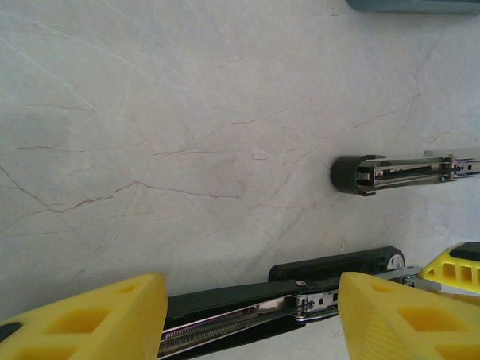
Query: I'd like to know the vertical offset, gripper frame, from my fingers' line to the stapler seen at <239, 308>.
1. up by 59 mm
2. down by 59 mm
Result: 2. down by 59 mm
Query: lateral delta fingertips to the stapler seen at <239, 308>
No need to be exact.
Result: Left by 6 mm.
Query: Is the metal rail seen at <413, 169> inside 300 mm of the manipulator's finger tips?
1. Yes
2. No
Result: 1. Yes
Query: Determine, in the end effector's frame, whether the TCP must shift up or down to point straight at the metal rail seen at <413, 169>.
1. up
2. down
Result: 2. down
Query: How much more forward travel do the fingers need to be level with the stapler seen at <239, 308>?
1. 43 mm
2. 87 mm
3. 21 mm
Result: 1. 43 mm
